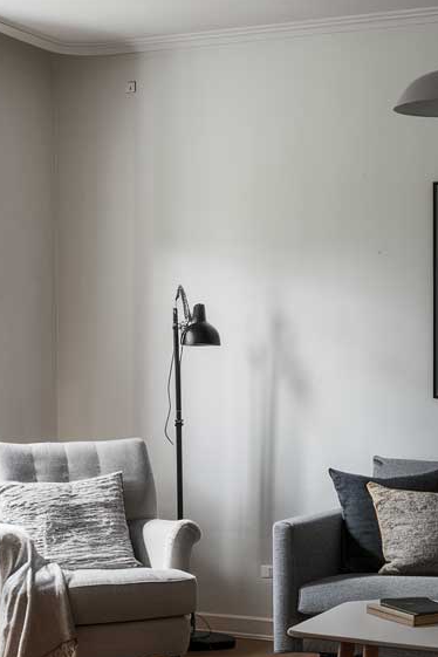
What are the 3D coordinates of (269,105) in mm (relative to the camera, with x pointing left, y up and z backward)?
(-234, 1020, -6141)

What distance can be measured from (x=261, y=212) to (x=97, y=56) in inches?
45.7

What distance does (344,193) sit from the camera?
19.6ft

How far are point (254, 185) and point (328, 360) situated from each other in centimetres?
88

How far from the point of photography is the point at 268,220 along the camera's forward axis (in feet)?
20.1

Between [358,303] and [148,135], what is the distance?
4.40 ft

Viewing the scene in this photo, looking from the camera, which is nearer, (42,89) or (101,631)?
(101,631)

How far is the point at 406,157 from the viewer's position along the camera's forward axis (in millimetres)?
5874

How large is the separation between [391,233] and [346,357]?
587mm

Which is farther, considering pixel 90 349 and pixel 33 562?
pixel 90 349

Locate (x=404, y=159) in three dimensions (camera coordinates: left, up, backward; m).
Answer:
(-0.82, 0.74, -5.88)

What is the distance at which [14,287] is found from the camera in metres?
6.24

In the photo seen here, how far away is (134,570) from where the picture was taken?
193 inches

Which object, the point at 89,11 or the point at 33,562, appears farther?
the point at 89,11

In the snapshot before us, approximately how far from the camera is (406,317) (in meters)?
5.85

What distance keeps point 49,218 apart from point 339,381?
1.68m

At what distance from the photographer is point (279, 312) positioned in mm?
6094

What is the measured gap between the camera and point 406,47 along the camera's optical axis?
589 cm

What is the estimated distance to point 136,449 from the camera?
561 centimetres

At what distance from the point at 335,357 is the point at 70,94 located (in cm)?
188

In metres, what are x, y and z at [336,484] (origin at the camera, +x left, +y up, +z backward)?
(-0.48, -0.64, -5.41)
